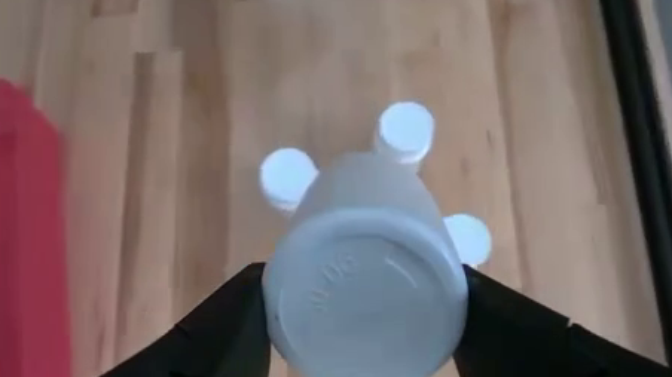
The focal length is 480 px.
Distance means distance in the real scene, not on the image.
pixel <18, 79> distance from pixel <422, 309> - 18.0 inches
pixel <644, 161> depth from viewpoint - 14.6 inches
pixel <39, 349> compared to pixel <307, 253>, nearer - pixel <307, 253>
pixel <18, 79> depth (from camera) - 16.3 inches
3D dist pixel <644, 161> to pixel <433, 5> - 8.3 inches
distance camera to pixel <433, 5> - 16.7 inches
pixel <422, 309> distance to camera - 3.4 inches
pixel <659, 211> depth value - 14.1 inches
